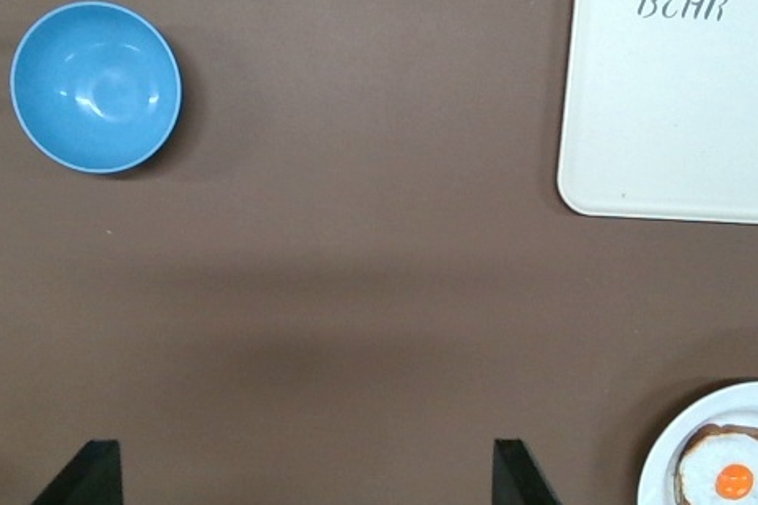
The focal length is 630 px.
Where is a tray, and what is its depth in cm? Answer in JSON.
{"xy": [713, 103], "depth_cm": 56.6}
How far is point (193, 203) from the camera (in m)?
0.562
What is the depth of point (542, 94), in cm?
56.0
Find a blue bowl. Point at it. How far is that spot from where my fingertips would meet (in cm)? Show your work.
Where the fingertips would meet: at (309, 452), depth ≈ 16.4 cm
Blue bowl: at (96, 82), depth ≈ 53.4 cm
Ahead = object depth - fingertip depth = 53.4 - 16.4 = 37.0 cm
Right of the fingertips ≈ -20.5 cm
Down from the fingertips ≈ -17.6 cm
Total distance = √(ahead² + right² + down²) = √(37.0² + (-20.5)² + (-17.6)²) = 45.8 cm
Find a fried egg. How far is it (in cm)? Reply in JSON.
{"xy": [731, 474], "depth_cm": 57.9}
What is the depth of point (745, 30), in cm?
55.8
